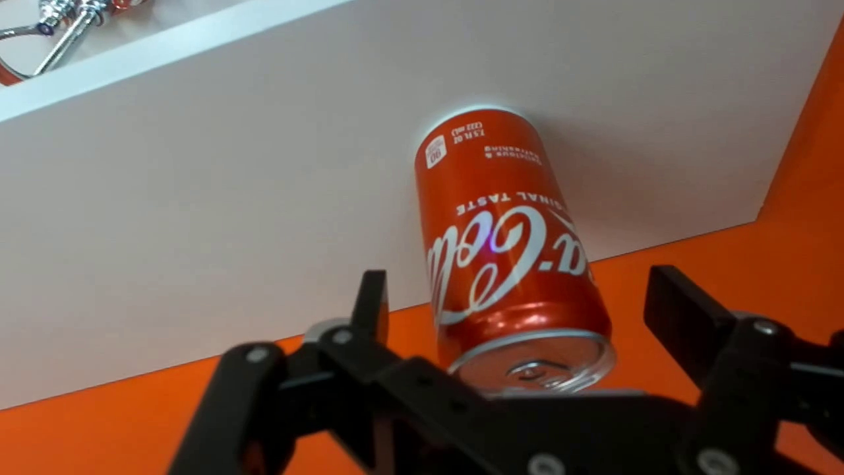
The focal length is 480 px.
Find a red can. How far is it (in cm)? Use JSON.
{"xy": [502, 171], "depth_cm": 17.1}
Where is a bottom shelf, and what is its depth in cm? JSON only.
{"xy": [231, 179], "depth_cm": 21.2}
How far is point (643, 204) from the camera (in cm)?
26.5
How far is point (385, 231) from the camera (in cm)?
25.4
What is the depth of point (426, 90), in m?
0.190
